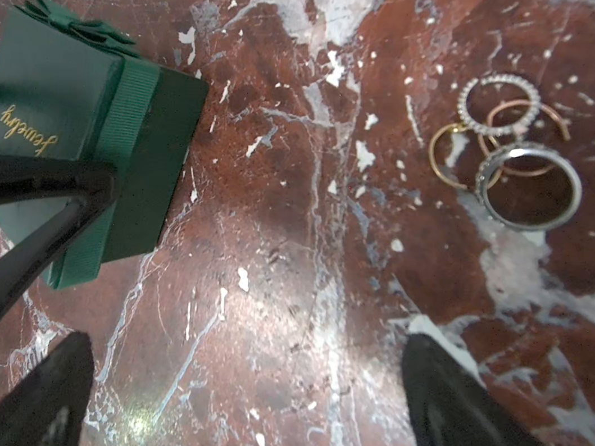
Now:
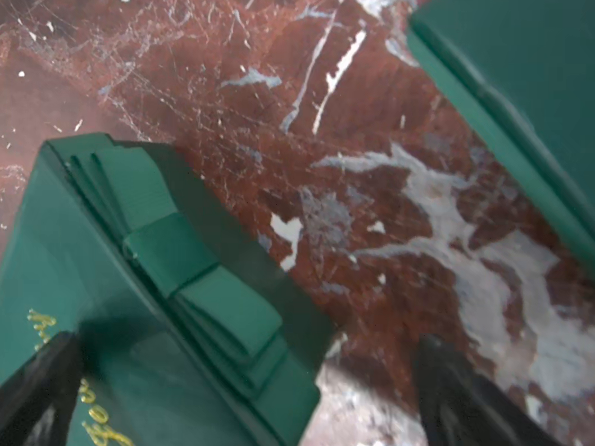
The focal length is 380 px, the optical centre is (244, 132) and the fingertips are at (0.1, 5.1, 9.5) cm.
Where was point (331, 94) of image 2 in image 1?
out of view
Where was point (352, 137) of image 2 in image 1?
out of view
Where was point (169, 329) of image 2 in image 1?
[66, 38]
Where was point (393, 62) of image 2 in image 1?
out of view
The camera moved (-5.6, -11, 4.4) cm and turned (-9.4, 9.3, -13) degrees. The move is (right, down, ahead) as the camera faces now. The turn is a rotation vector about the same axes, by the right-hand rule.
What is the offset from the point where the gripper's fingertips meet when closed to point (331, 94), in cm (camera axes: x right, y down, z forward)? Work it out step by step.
Same point in image 1: out of view, so can't triangulate
Depth by eye ≈ 12.1 cm
Right of the camera = (x − centre x) × depth / focal length = (331 − 244) × 12.1 / 380 = 2.8 cm
Down from the camera = (y − centre y) × depth / focal length = (94 − 132) × 12.1 / 380 = -1.2 cm
From the fingertips = (right, down, depth) − fingertips = (2.8, -1.2, 12.1) − (0.1, 5.1, 9.5) = (2.7, -6.3, 2.6) cm
Between the fingers? no
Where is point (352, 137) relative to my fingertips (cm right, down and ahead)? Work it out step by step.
Same point in image 1: out of view, so can't triangulate
Depth by eye ≈ 11.8 cm
Right of the camera = (x − centre x) × depth / focal length = (352 − 244) × 11.8 / 380 = 3.4 cm
Down from the camera = (y − centre y) × depth / focal length = (137 − 132) × 11.8 / 380 = 0.2 cm
From the fingertips = (right, down, depth) − fingertips = (3.4, 0.2, 11.8) − (0.1, 5.1, 9.5) = (3.3, -4.9, 2.3) cm
Between the fingers? no
